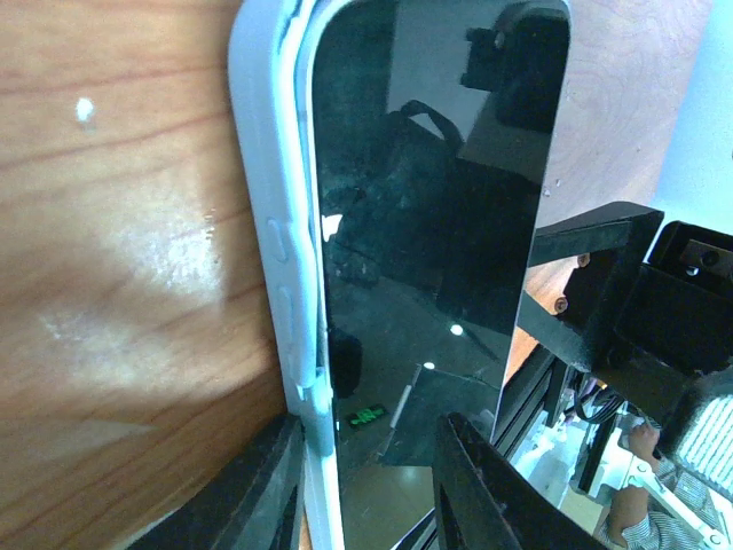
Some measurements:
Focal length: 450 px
Could you estimate how far point (438,204) is from the camera?
8.7 cm
What's the depth of point (170,504) in this frame?
7.7 cm
Report the depth difference of point (357,312) with respect to point (180,172).
2.3 cm
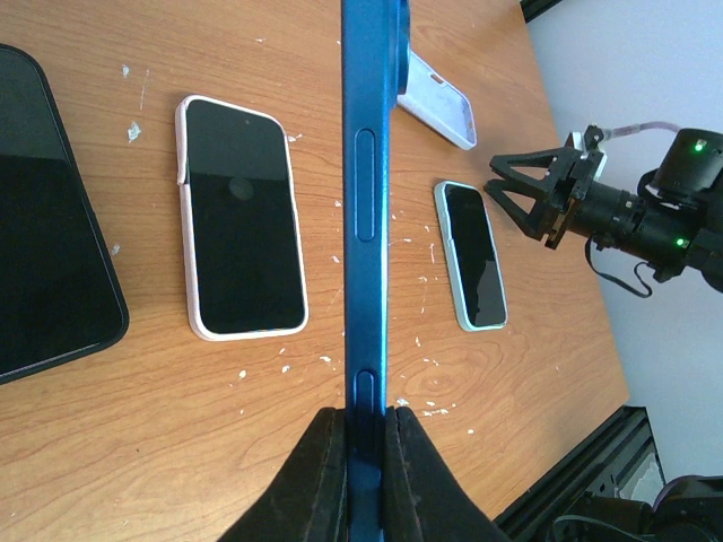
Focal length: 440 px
Could you estimate how far point (73,482) is from the camera?
19.4 cm
What's the depth of point (228,78) in this frame?
30.4 cm
Report the depth difference of point (649,338) with respect to point (19,54).
48.5 cm
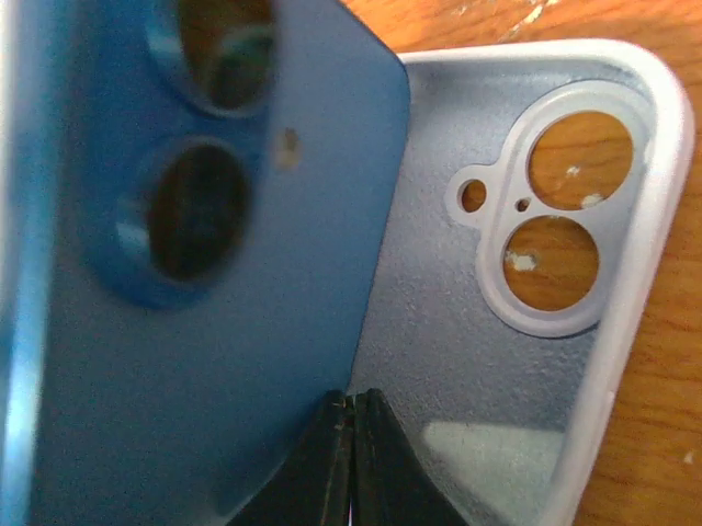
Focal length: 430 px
Could you estimate how far point (547,271) is from the camera?
7.5 cm
What's the depth of point (124,144) in this frame?
4.3 cm
Report the depth difference of point (452,466) with respect to point (102,130).
4.6 cm
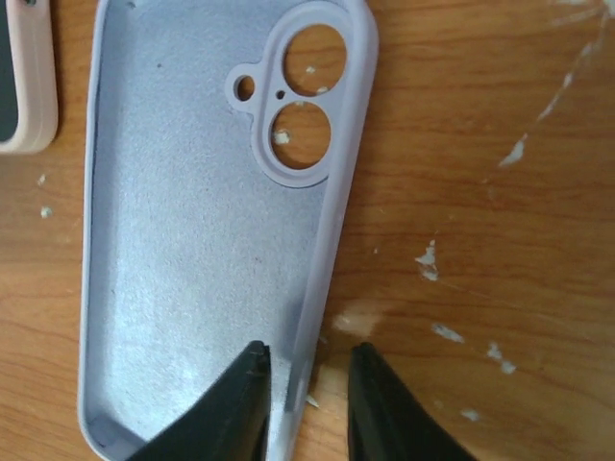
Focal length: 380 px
Could you estimate how far point (504,84) is from the camera?
7.6 cm
What's the depth of point (522,180) in this frame?
7.8 cm
